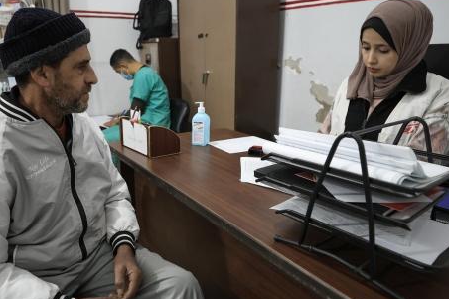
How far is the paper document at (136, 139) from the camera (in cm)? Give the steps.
Endpoints: (122, 119), (147, 155)
Actual span ≈ 22.2 cm
Apparent span = √((147 − 122)² + (155 − 119)²) = 44 px
Focal length ≈ 340 px
Distance = focal length × actual span / apparent span = 340 × 22.2 / 44 = 171.5 cm
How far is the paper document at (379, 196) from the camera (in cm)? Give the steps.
Endpoints: (322, 182), (428, 201)
Actual span ≈ 22.7 cm
Apparent span = √((428 − 322)² + (201 − 182)²) = 108 px
Distance = focal length × actual span / apparent span = 340 × 22.7 / 108 = 71.5 cm
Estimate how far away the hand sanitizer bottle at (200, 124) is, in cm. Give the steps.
Endpoints: (201, 102), (200, 146)
Actual span ≈ 23.2 cm
Apparent span = √((201 − 200)² + (146 − 102)²) = 44 px
Distance = focal length × actual span / apparent span = 340 × 23.2 / 44 = 179.3 cm
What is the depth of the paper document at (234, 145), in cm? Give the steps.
Endpoints: (214, 147), (267, 140)
Actual span ≈ 28.3 cm
Apparent span = √((267 − 214)² + (147 − 140)²) = 53 px
Distance = focal length × actual span / apparent span = 340 × 28.3 / 53 = 181.5 cm
